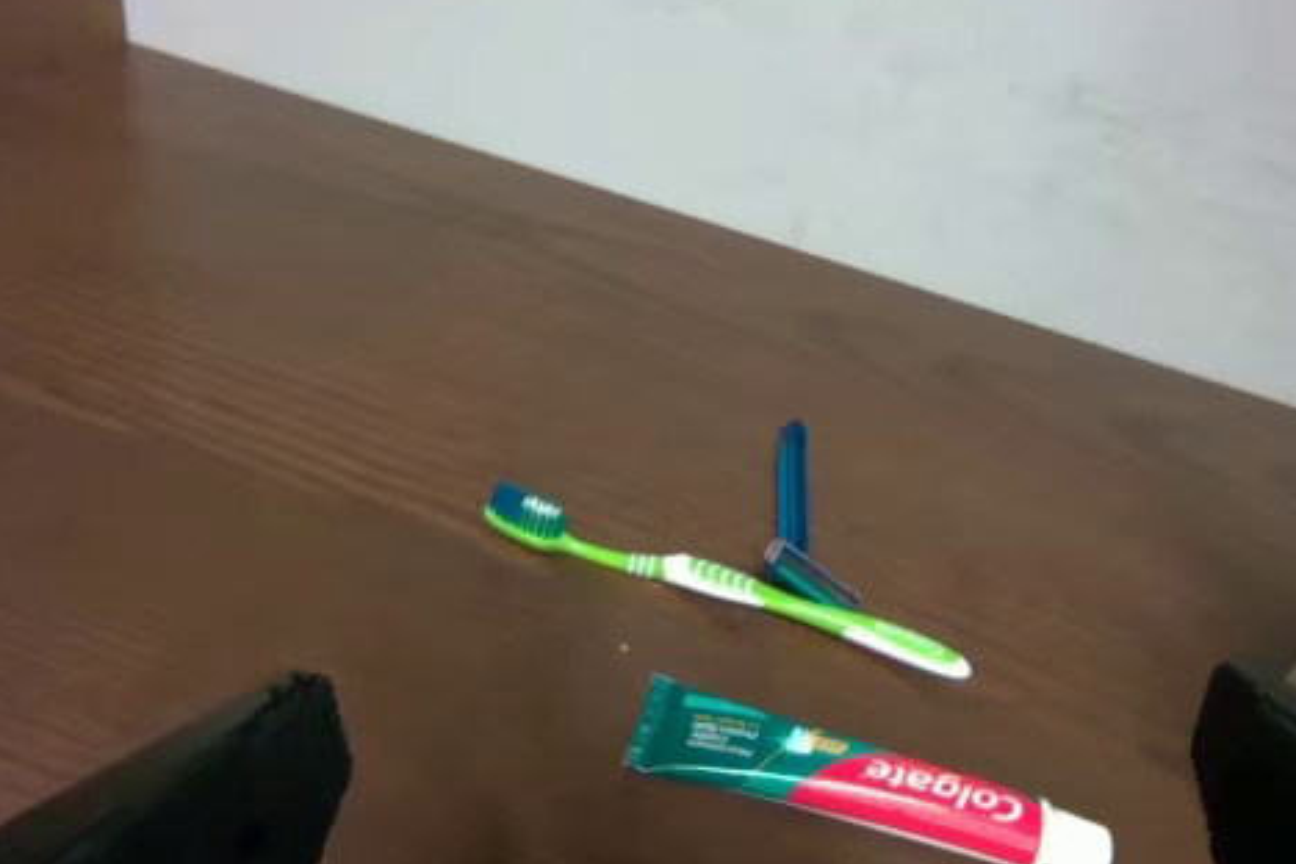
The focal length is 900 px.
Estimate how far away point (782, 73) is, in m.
0.56
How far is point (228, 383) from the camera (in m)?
0.36
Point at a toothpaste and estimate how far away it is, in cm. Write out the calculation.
Location: (707, 740)
Opposite edges: (864, 822), (886, 751)
Apparent size = √((886 - 864)² + (822 - 751)²) = 74 px
True size ≈ 2.1 cm
Depth = focal length · true size / apparent size = 900 · 2.1 / 74 = 25.5 cm
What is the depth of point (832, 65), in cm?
55.4
